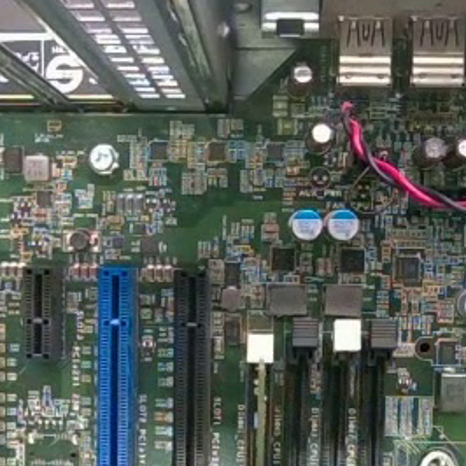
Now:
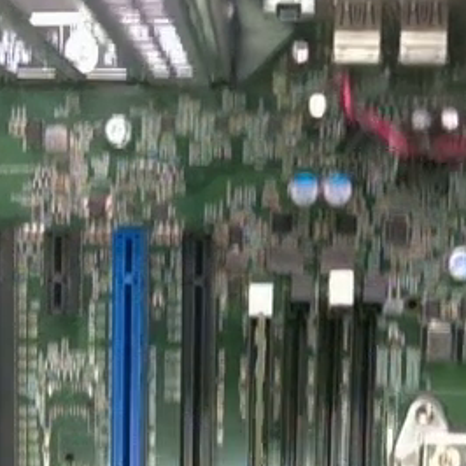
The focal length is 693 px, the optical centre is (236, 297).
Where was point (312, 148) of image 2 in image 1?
[316, 178]
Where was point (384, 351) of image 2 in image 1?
[394, 398]
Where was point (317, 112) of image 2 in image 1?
[322, 139]
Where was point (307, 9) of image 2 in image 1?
[311, 26]
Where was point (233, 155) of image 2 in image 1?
[230, 184]
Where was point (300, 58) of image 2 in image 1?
[303, 80]
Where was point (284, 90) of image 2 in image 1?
[285, 114]
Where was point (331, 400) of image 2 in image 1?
[337, 450]
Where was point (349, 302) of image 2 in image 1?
[356, 347]
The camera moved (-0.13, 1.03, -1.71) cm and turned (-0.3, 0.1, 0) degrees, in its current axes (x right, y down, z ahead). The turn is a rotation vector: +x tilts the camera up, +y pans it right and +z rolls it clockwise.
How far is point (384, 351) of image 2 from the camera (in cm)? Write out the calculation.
Same point in image 1: (394, 398)
Lens distortion: small
Corrected for the turn = (394, 398) rotated by (0.3, -0.1, 0) degrees = (393, 394)
Parallax in y = 394 - 351 = 43 px
Pixels from centre = 394 - 297 = 97 px
Depth = (focal length * move down - pixels from centre * move ahead) / parallax = (693 * 1.03 - 97 * (-1.71)) / 43 = (713.79 - (-165.87)) / 43 = 879.66 / 43 = 20.5 cm
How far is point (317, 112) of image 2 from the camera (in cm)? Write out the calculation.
Same point in image 1: (322, 139)
Lens distortion: small
Corrected for the turn = (322, 139) rotated by (0.3, -0.1, 0) degrees = (321, 135)
Parallax in y = 135 - 112 = 23 px
Pixels from centre = 135 - 297 = -162 px
Depth = (focal length * move down - pixels from centre * move ahead) / parallax = (693 * 1.03 - (-162) * (-1.71)) / 23 = (713.79 - 277.02) / 23 = 436.77 / 23 = 19.0 cm
